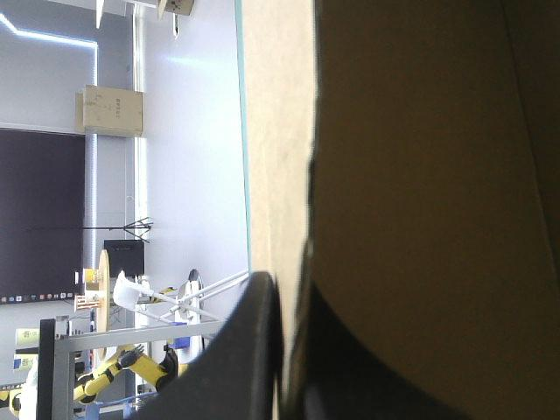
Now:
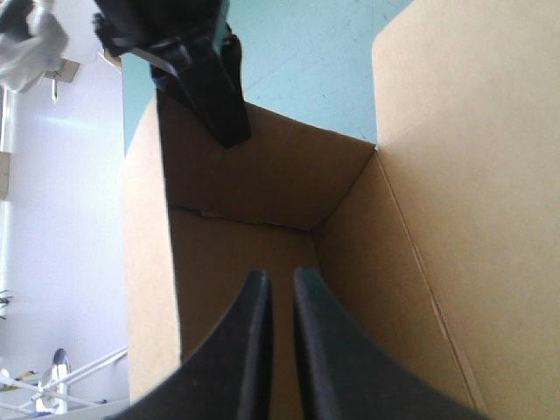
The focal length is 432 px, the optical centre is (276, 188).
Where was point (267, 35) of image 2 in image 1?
out of view
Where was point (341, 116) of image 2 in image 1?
out of view
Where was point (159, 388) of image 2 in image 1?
on the gripper
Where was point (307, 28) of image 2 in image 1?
out of view
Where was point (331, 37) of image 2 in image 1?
out of view
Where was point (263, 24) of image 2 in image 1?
out of view
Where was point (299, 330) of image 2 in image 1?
on the gripper
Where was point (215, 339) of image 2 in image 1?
on the gripper
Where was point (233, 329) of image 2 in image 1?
on the gripper
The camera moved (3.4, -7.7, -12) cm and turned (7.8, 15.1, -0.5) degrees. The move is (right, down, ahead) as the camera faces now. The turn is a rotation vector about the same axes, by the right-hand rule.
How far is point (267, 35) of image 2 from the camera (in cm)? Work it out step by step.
Same point in image 1: out of view, so can't triangulate
Depth ≈ 45.4 cm
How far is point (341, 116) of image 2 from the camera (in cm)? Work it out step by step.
Same point in image 1: out of view, so can't triangulate
Depth ≈ 37.7 cm
